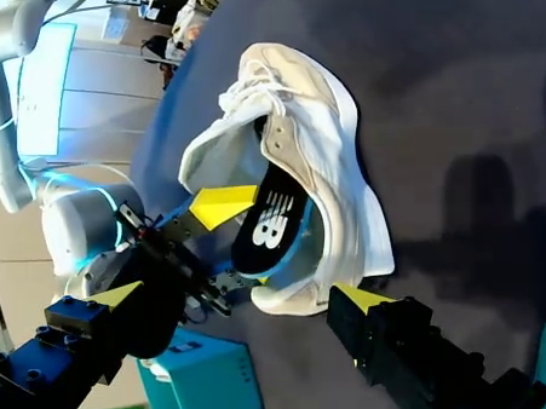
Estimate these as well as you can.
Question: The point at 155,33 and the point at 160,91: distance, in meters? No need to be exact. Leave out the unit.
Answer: 0.76

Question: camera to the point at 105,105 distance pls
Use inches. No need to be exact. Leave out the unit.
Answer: 77

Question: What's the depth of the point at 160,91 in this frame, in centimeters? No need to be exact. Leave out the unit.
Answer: 243

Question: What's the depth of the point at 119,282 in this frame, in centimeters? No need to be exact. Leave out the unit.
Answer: 16

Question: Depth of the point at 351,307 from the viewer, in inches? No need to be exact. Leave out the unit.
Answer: 4

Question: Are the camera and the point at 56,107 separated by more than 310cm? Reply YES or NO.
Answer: NO

